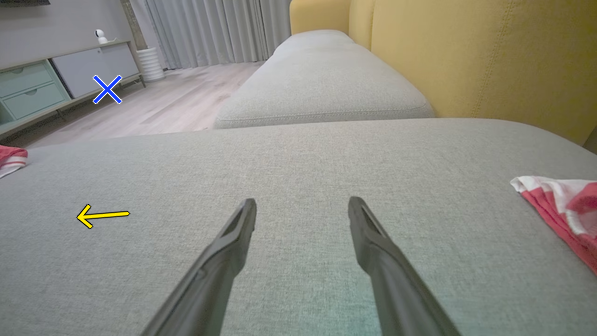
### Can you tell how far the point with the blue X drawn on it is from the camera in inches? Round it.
95 in

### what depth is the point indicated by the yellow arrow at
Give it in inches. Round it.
9 in

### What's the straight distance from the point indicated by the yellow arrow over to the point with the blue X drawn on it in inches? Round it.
121 in

